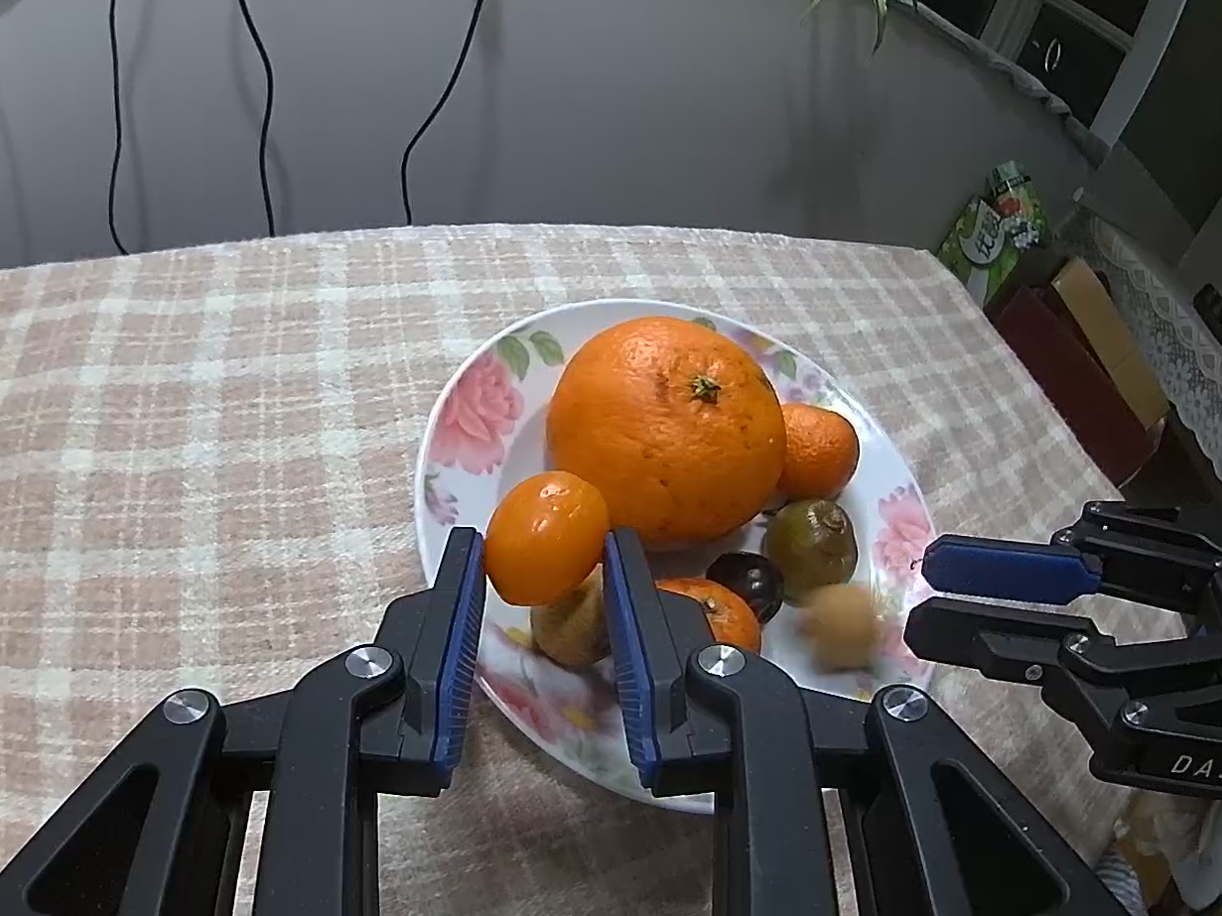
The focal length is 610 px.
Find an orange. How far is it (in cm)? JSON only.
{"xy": [663, 412], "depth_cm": 15.7}
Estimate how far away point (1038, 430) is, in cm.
30.9
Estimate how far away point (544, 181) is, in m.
0.498
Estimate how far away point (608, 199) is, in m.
0.534
